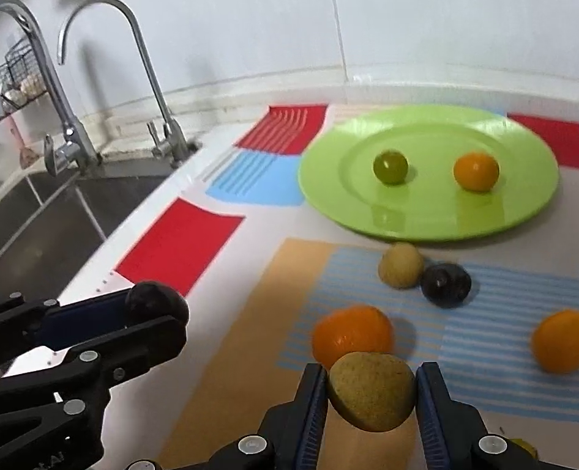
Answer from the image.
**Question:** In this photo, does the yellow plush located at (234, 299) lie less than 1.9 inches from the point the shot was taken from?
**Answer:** No yellow plush in this image

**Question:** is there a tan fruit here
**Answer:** Yes

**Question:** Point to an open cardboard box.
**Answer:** Not in view

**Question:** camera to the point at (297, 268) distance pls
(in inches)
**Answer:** 10.0

